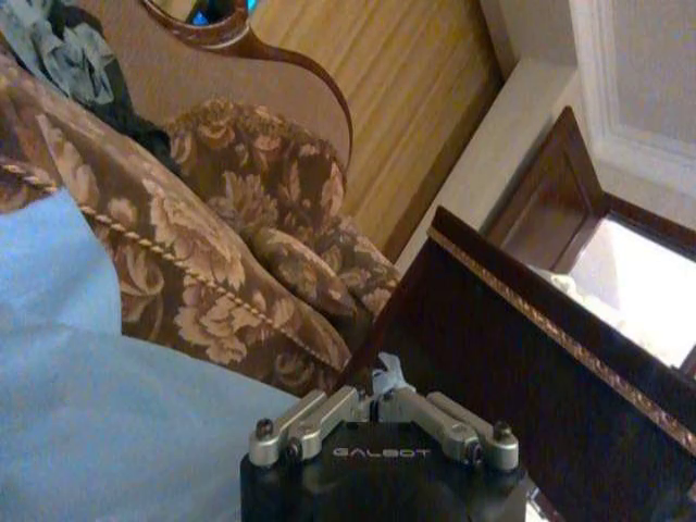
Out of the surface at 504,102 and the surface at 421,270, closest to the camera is the surface at 421,270.
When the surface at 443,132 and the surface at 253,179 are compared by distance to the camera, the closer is the surface at 253,179.
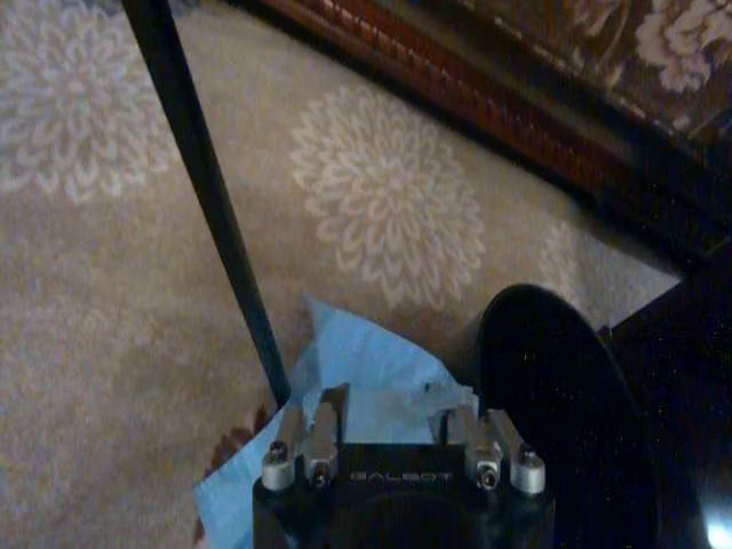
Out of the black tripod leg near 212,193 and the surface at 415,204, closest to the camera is the black tripod leg near 212,193.
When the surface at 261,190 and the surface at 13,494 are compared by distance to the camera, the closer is the surface at 13,494.
